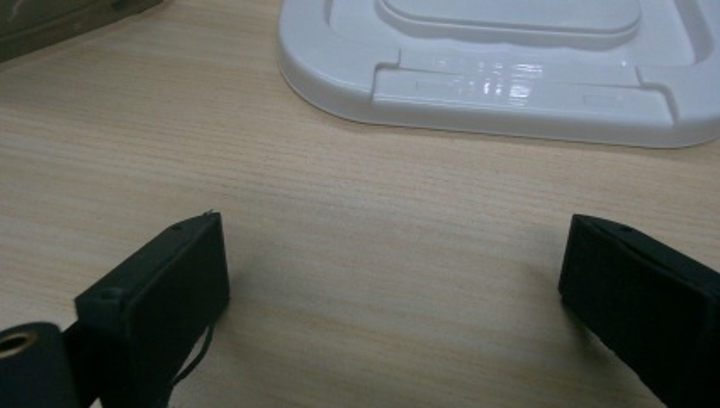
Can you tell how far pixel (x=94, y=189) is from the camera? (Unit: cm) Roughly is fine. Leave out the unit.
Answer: 11
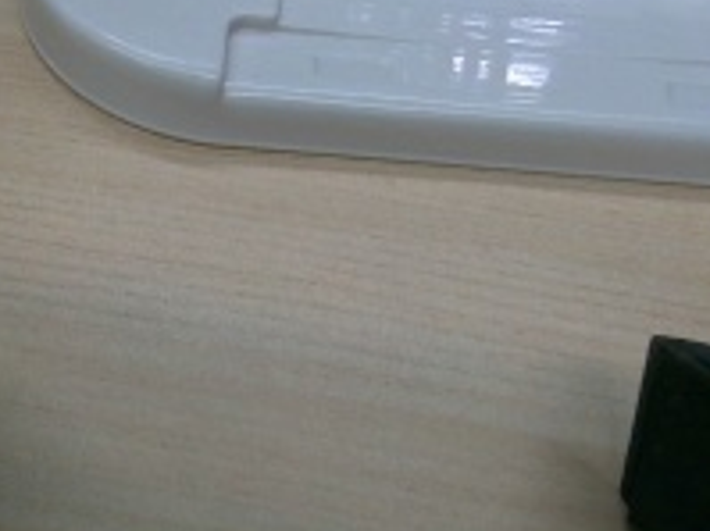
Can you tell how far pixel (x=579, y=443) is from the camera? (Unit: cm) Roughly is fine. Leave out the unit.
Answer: 11
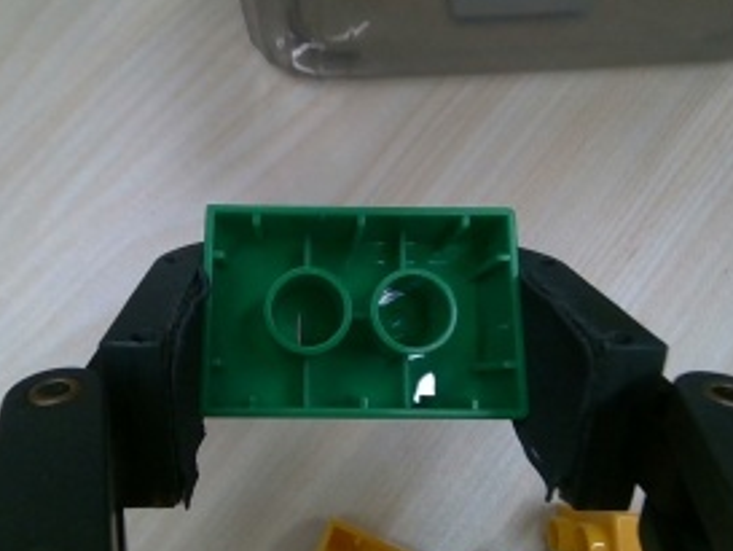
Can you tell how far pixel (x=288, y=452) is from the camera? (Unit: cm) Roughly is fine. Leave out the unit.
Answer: 16
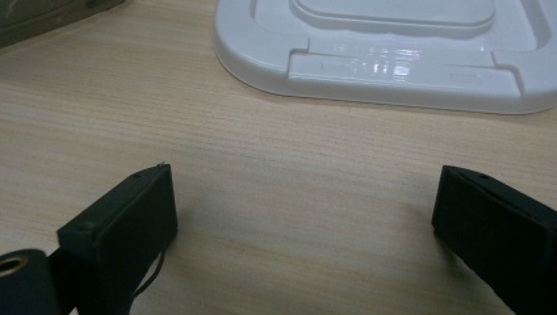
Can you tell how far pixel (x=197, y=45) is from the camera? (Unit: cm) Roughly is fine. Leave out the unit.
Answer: 14
